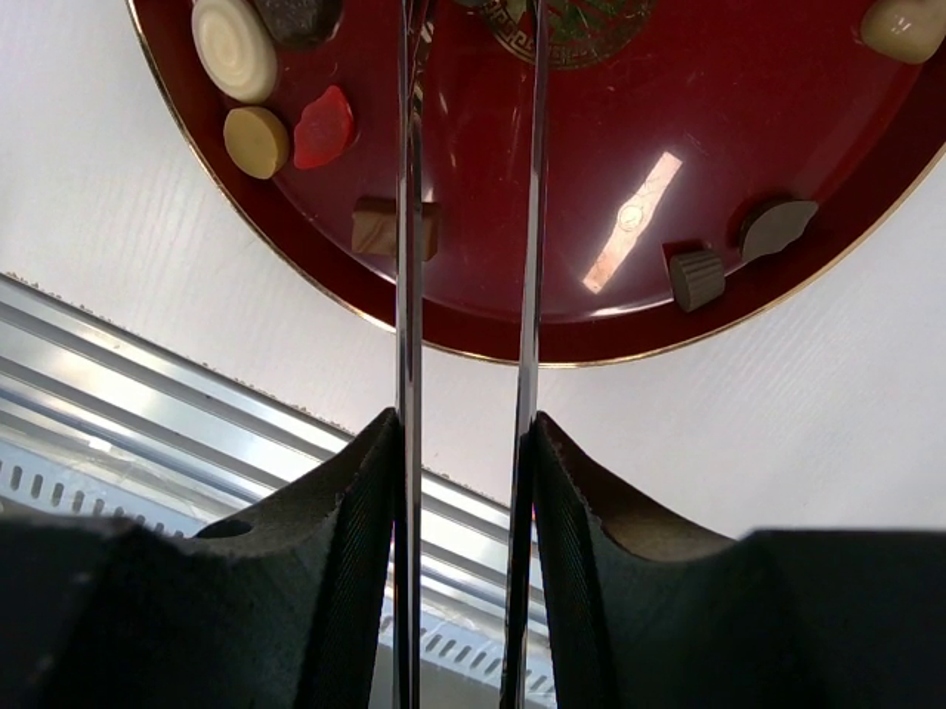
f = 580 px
Should the end effector go left or right so it's aligned with the red plate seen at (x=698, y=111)? -> Confirmed: right.
Tool tip moves 6 cm along its heading. Still short of the red plate afterwards? Yes or no? -> yes
